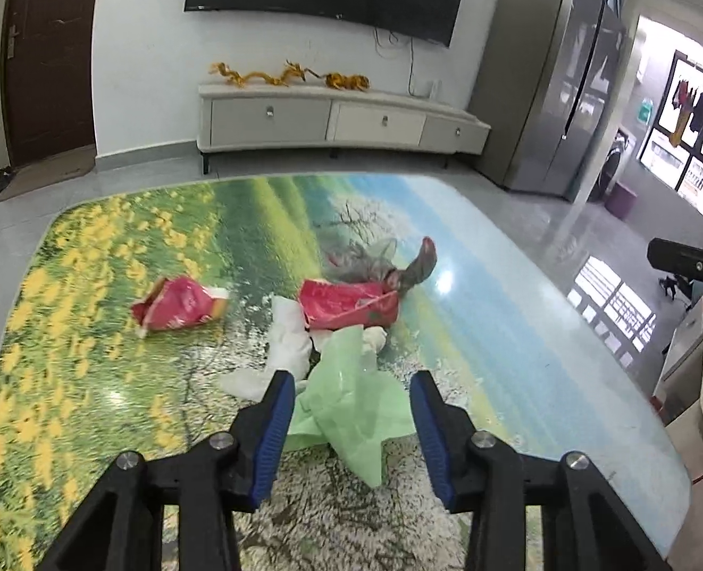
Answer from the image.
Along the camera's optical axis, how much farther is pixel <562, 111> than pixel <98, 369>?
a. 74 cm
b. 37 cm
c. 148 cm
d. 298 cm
c

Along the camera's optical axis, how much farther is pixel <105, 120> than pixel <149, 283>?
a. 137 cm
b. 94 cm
b

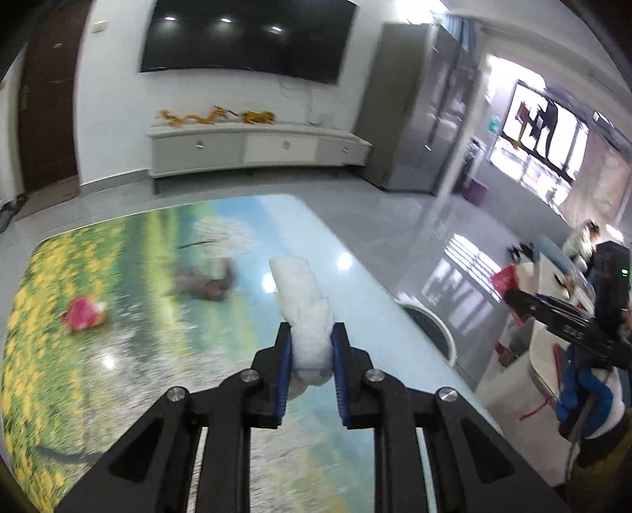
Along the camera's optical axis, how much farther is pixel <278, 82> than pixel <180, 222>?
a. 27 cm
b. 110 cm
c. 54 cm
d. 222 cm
b

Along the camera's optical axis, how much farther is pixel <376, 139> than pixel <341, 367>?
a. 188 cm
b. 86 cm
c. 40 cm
a

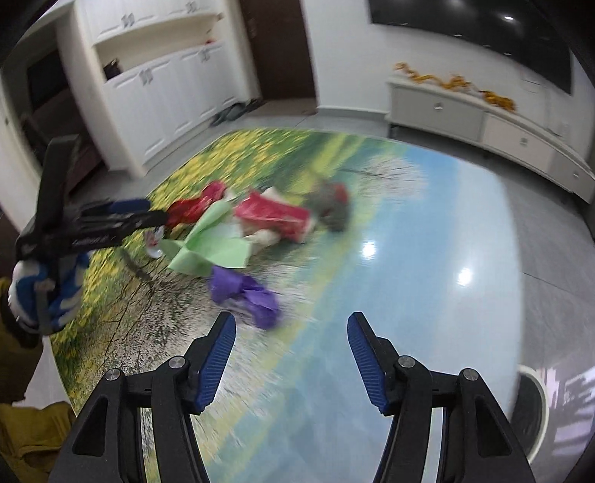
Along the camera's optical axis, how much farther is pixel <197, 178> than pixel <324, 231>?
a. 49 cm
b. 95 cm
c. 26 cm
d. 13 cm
d

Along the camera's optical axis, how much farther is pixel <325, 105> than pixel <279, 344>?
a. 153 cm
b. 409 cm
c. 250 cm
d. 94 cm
a

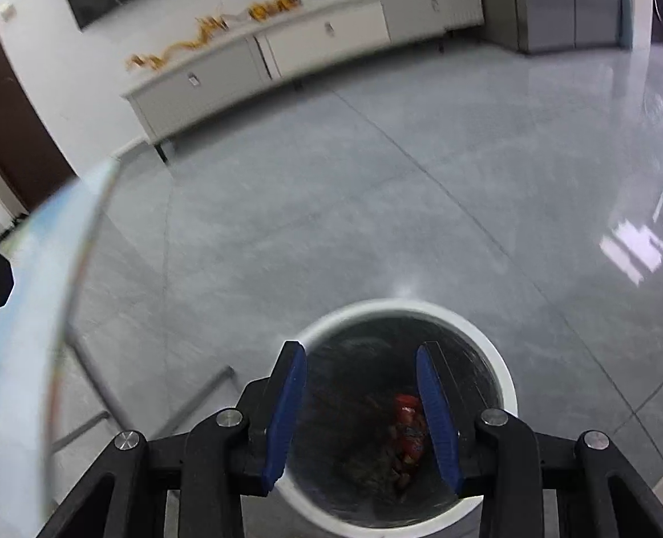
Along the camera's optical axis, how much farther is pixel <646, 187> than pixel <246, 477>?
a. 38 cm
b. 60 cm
b

